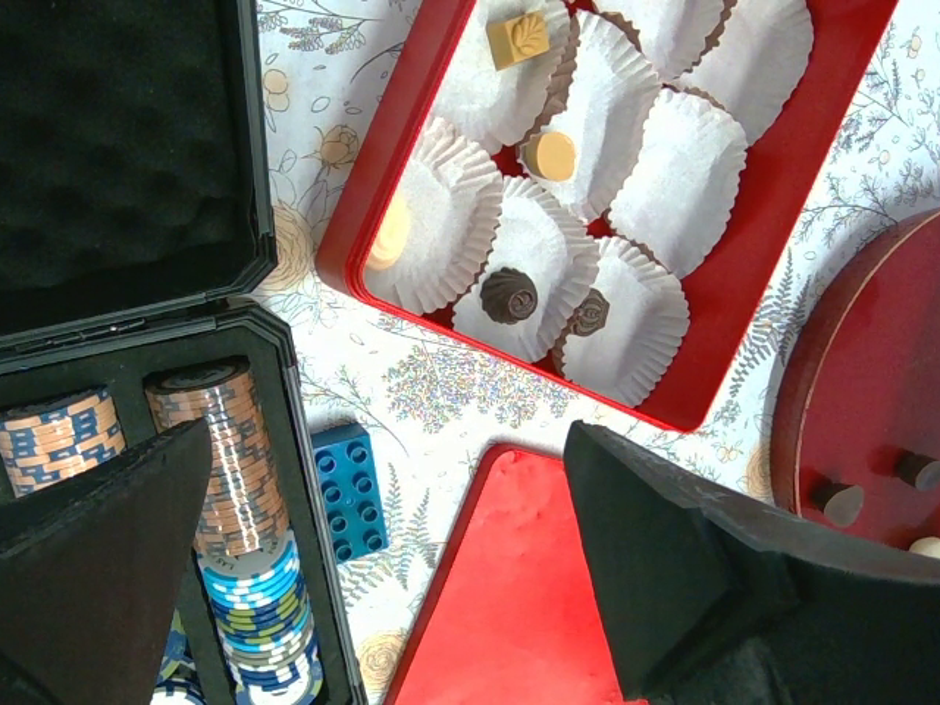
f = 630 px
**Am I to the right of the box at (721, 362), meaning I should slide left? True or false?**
false

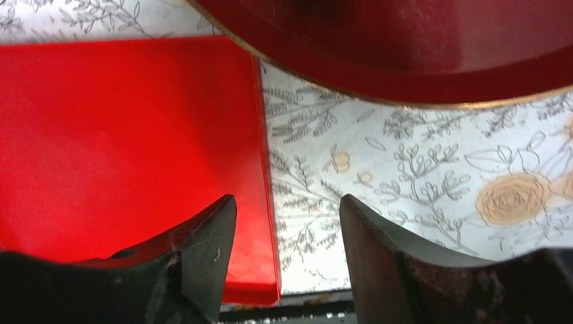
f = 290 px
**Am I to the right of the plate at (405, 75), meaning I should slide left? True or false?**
false

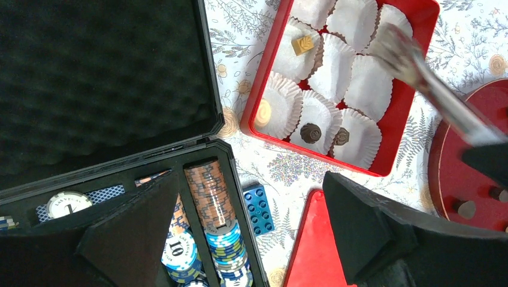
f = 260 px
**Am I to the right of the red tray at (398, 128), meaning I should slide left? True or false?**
false

